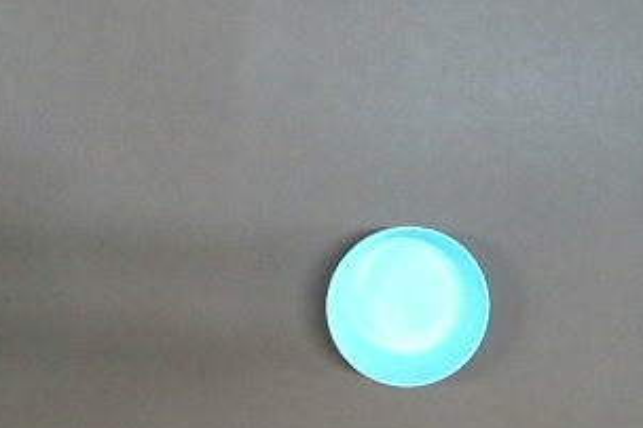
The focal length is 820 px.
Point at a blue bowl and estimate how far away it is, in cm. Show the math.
Pixel: (407, 306)
Edges: (324, 307), (489, 307)
Span in pixels = 489 - 324 = 165 px
Physical span ≈ 12.3 cm
Depth = focal length * physical span / span in pixels = 820 * 12.3 / 165 = 61.1 cm
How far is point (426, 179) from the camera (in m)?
0.63
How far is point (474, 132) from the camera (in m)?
0.63
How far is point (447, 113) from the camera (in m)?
0.63
